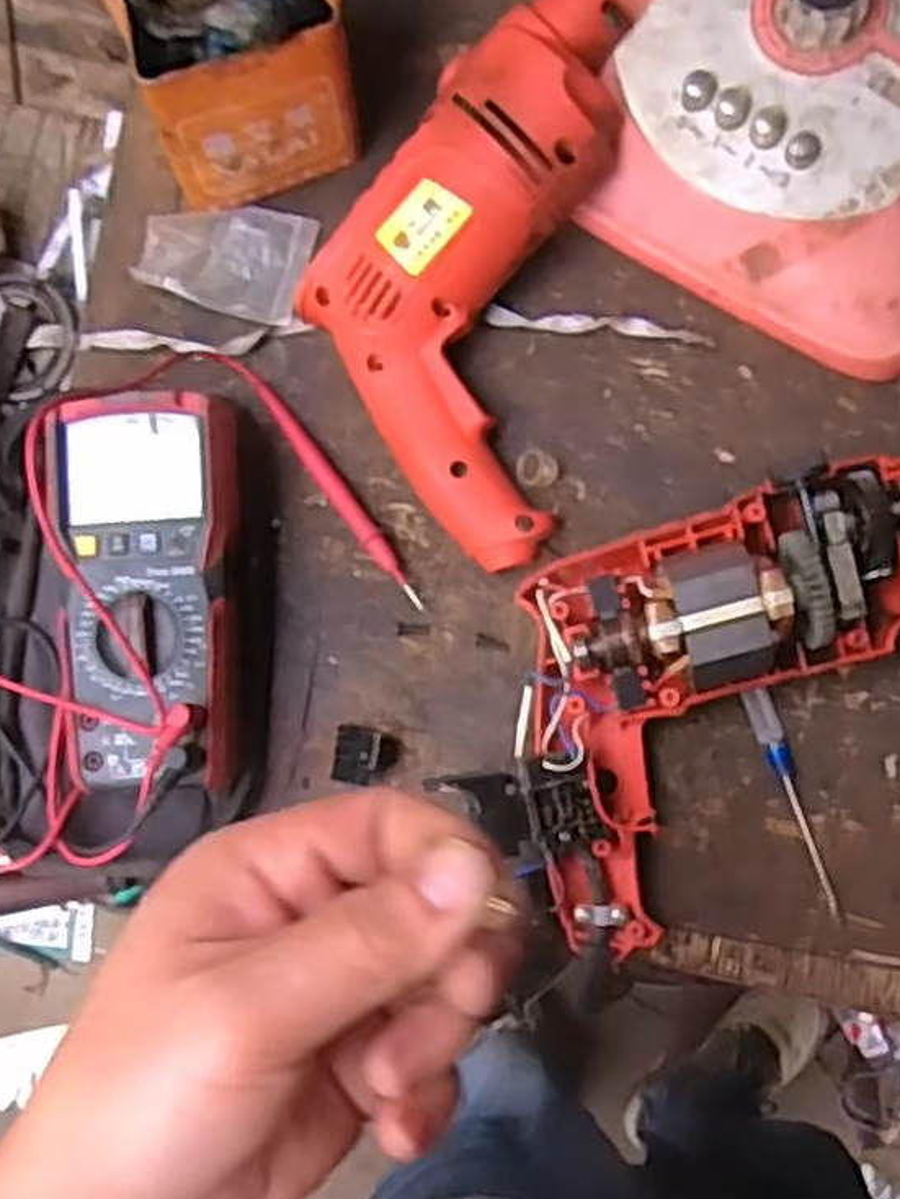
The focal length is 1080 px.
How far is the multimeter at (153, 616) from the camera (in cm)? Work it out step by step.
Endpoints: (143, 392), (143, 784)
Real size ≈ 18.5 cm
Apparent size = 784 - 392 = 392 px
Distance from the camera = focal length × real size / apparent size = 1080 × 18.5 / 392 = 51.0 cm
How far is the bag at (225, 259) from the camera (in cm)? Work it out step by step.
Endpoints: (144, 228), (304, 271)
Real size ≈ 8.4 cm
Apparent size = √((304 - 144)² + (271 - 228)²) = 166 px
Distance from the camera = focal length × real size / apparent size = 1080 × 8.4 / 166 = 54.7 cm
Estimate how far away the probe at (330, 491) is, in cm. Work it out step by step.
Endpoints: (245, 365), (424, 612)
Real size ≈ 15.1 cm
Apparent size = √((424 - 245)² + (612 - 365)²) = 305 px
Distance from the camera = focal length × real size / apparent size = 1080 × 15.1 / 305 = 53.5 cm
